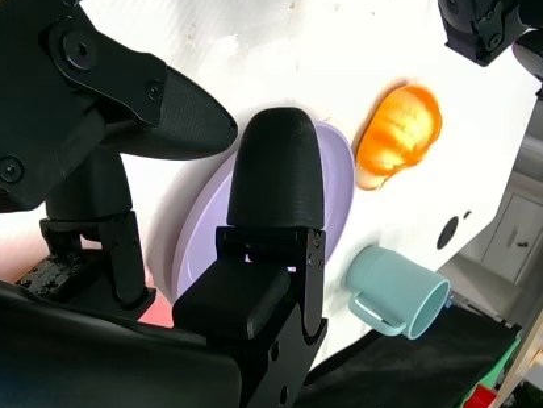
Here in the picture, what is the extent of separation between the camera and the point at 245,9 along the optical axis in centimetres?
32.4

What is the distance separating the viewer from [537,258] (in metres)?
2.169

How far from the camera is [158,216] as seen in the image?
0.341m

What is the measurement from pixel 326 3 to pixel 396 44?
0.377 ft

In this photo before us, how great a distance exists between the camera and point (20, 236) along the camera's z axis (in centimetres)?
27.0

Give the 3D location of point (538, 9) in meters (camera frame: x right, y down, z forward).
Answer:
(0.117, -0.085, 0.238)

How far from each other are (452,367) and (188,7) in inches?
39.04

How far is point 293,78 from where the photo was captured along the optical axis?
38.4 centimetres

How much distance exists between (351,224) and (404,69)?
0.161 m

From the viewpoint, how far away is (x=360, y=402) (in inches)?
38.61

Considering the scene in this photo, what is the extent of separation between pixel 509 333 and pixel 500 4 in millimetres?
1089

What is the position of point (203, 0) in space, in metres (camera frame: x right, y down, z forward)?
(-0.038, -0.113, 0.298)

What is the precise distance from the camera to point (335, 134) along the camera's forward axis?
16.14 inches

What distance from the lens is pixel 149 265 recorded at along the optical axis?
0.352 m

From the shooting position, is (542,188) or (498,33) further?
(542,188)

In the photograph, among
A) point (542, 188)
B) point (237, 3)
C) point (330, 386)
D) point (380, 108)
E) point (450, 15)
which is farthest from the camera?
point (542, 188)

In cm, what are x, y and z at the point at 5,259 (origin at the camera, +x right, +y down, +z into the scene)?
(-14.1, 3.0, 26.9)

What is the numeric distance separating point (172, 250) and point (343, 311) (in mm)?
332

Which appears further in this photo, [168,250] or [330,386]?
[330,386]

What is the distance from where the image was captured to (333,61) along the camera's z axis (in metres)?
0.412

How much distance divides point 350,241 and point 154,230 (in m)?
0.278

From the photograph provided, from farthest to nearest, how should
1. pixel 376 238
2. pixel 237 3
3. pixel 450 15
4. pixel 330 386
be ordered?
pixel 330 386 > pixel 376 238 > pixel 237 3 > pixel 450 15

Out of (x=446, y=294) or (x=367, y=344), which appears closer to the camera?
(x=446, y=294)
